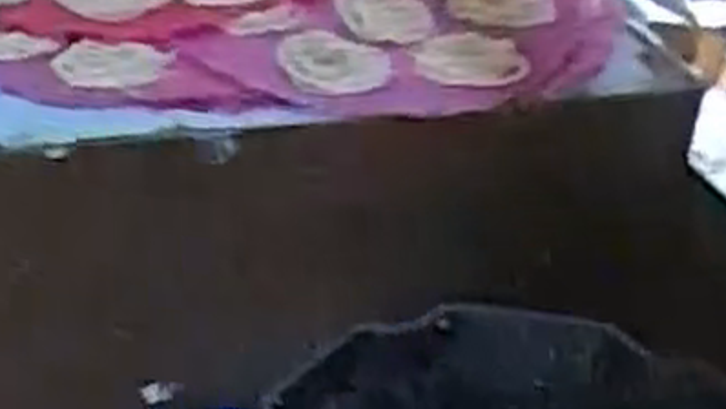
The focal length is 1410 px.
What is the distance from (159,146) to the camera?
0.876 meters

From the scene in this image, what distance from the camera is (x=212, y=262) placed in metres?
0.931

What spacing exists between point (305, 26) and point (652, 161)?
0.254 m

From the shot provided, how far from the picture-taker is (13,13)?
0.952 metres

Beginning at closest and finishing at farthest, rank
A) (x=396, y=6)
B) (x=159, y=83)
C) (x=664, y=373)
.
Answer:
(x=664, y=373)
(x=159, y=83)
(x=396, y=6)

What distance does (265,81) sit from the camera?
3.083ft

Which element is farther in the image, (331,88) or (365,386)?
(331,88)

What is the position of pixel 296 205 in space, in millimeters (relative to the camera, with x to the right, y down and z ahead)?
(-43, 1, 902)

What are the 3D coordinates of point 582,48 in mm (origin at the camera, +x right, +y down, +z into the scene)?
(159, -113, 1055)

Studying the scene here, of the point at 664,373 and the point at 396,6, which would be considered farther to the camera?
the point at 396,6

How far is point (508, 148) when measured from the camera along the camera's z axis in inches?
38.23

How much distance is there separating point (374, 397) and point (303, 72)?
0.242 metres

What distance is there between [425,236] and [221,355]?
0.166m

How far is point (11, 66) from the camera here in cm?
90.7

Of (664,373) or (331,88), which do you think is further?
(331,88)

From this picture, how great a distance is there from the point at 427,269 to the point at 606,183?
136mm

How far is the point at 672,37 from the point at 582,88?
488mm

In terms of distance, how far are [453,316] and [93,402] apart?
1.041 ft

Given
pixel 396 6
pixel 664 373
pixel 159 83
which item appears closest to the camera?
pixel 664 373

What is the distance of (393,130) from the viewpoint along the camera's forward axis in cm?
93.8

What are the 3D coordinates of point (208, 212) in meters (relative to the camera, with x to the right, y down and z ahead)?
(-0.099, 0.005, 0.901)

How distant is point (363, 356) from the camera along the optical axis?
823mm

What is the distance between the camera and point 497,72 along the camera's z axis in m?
0.991
